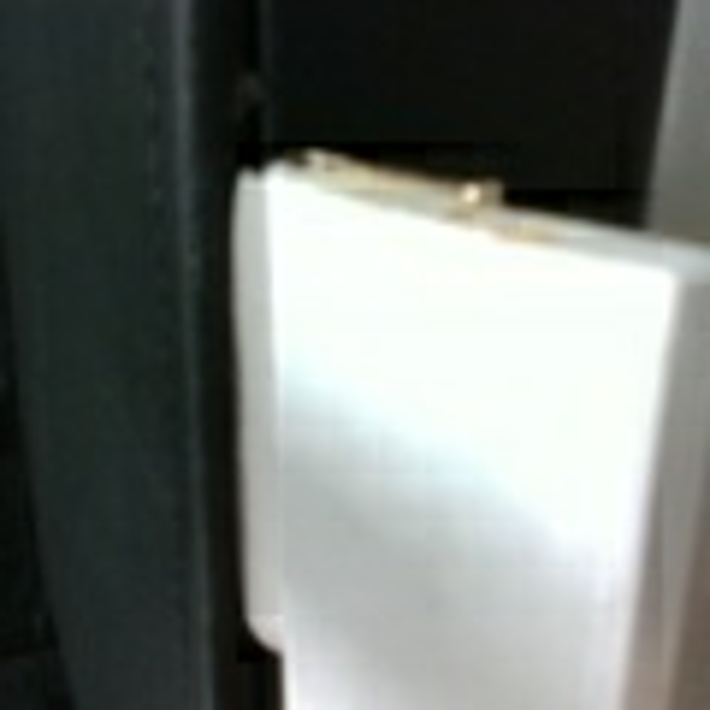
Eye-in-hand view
Along the camera's viewing axis, the surface at (529, 458) is 4.4 centimetres out.
Along the camera's viewing axis, the surface at (14, 440) is 41.2 centimetres out.
Along the camera's viewing axis, the surface at (162, 304) is 7.6 centimetres out.
